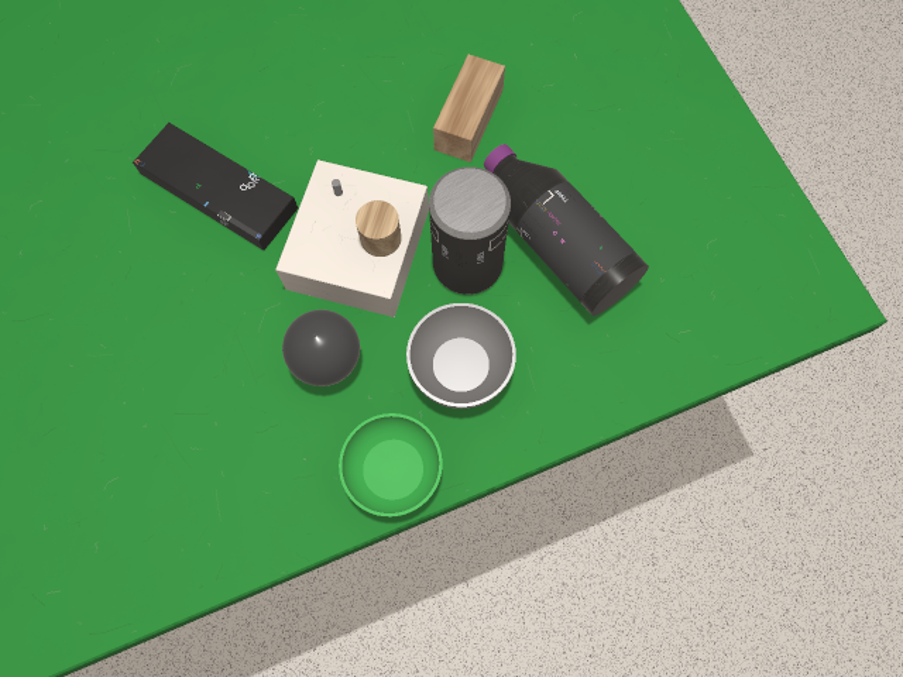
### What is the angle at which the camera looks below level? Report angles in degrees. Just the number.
71

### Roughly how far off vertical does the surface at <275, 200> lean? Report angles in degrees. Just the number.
90

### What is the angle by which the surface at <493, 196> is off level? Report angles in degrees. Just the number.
0

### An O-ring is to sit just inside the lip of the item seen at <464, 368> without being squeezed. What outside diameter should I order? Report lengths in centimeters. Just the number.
8.9

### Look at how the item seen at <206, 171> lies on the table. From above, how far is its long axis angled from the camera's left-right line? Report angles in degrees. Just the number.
33

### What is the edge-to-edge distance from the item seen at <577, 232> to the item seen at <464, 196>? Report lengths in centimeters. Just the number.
1.5

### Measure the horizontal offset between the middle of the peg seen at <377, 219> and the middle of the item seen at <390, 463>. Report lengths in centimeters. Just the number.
20.1

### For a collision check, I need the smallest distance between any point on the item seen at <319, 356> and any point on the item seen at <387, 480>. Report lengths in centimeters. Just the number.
4.2

